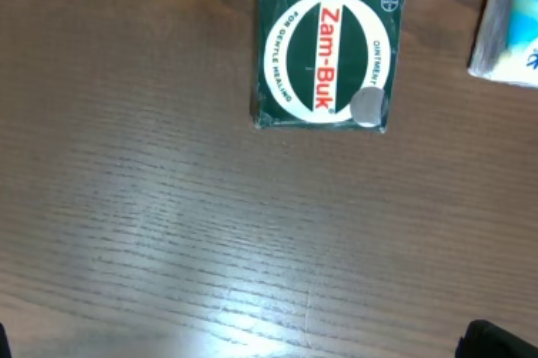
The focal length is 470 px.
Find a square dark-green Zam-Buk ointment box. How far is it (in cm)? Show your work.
Position in the image: (328, 39)
Edges: (259, 51), (395, 60)
Apparent span = sqrt((395 - 259)**2 + (60 - 51)**2) = 136 px
Actual span ~ 6.0 cm
Depth = focal length * actual span / apparent span = 470 * 6.0 / 136 = 20.7 cm
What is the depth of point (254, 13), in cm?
22.0
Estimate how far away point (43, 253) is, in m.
0.259
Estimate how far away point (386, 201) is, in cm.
24.4
